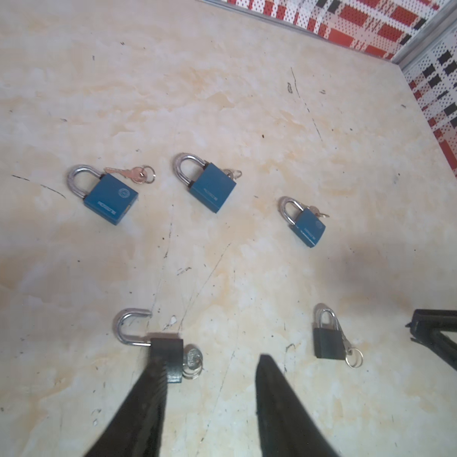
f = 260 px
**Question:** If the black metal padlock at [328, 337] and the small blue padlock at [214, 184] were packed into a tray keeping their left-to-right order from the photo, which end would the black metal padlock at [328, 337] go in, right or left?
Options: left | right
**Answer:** right

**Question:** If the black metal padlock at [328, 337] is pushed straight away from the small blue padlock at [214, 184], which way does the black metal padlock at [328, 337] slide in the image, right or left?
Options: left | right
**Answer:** right

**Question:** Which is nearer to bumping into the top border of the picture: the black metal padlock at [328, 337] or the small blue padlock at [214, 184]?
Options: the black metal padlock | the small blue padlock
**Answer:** the small blue padlock

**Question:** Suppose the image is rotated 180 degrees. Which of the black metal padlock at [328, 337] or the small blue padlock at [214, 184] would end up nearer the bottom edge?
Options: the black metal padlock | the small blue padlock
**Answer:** the small blue padlock

